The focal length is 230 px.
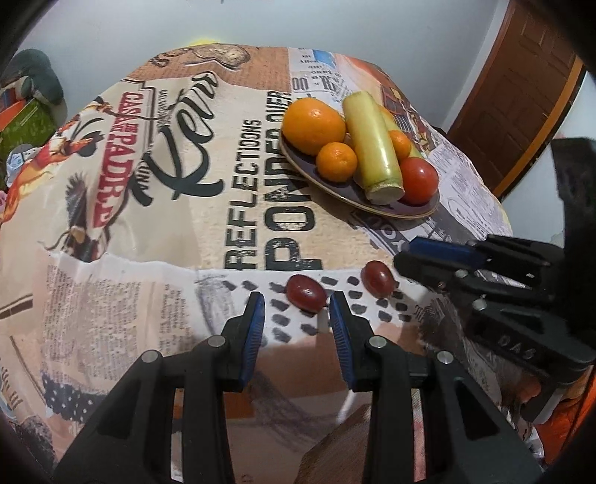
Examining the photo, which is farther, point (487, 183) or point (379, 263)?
point (487, 183)

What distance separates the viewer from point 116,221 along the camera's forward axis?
0.446 feet

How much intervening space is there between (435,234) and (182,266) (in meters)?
0.23

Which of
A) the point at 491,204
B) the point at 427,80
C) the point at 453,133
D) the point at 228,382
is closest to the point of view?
the point at 228,382

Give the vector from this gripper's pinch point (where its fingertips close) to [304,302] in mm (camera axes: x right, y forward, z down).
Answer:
(4, 8, 4)

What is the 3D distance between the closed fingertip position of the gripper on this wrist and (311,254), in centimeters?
4.6

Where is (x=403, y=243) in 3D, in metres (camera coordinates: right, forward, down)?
(0.095, 0.192, 0.003)

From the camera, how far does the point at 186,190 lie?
0.588 ft

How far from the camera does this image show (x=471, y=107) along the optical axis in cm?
133.1

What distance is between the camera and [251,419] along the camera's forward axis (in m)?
0.10

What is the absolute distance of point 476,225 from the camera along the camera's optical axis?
0.24m

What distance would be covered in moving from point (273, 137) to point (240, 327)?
218 mm

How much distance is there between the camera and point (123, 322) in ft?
0.33

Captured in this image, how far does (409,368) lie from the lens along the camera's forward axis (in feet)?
0.21

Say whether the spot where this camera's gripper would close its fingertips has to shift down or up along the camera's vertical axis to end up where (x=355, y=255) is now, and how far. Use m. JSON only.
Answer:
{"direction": "up", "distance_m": 0.023}

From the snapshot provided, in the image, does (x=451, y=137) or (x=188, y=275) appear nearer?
(x=188, y=275)

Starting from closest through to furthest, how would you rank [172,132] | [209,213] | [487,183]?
[209,213] → [172,132] → [487,183]

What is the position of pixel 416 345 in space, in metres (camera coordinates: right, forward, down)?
(0.084, 0.136, 0.076)

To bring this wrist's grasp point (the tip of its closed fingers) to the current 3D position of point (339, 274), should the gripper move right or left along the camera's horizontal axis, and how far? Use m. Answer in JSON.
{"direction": "right", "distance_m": 0.030}

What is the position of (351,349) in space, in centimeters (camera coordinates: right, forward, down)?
(1.9, 7.5, 4.0)

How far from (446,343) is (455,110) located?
91.65 inches

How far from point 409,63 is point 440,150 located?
1.45 metres

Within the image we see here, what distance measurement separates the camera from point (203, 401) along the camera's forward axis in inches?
1.92

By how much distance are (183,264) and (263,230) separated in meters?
0.07

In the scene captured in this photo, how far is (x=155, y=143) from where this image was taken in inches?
7.07

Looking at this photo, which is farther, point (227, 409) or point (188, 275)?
point (188, 275)

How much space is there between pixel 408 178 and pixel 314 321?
0.16 metres
